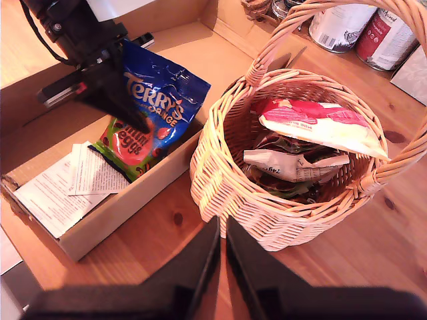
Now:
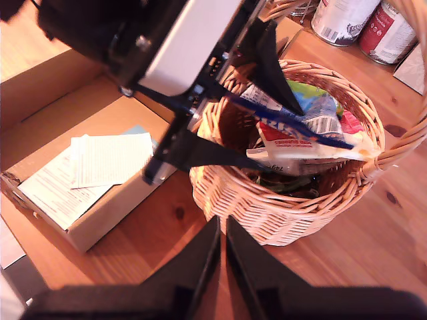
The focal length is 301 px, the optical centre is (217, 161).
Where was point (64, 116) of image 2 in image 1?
[63, 122]
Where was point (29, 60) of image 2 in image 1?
[28, 66]
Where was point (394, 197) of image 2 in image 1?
[392, 202]
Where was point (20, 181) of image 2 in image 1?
[18, 185]
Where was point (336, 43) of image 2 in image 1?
[334, 49]
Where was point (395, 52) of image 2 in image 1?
[392, 58]
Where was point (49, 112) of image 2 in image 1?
[48, 118]
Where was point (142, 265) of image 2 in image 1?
[140, 272]
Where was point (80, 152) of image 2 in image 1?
[78, 158]
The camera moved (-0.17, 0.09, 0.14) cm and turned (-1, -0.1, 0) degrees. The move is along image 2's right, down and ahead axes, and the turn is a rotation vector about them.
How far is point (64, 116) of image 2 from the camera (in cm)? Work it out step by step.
Match in image 1: (63, 122)
Lens distortion: small
With the camera's turn undone = (63, 122) rotated by (1, 0.1, 0) degrees = (63, 117)
Parallax in x = 63 - 64 = -1 px, too small to triangulate
Depth by eye ≈ 41.4 cm
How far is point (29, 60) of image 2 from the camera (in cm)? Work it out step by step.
Match in image 1: (28, 66)
Lens distortion: small
With the camera's turn undone = (28, 66) rotated by (1, 0.1, 0) degrees = (28, 60)
Parallax in x = 28 - 29 = -1 px, too small to triangulate
Depth by eye ≈ 45.9 cm
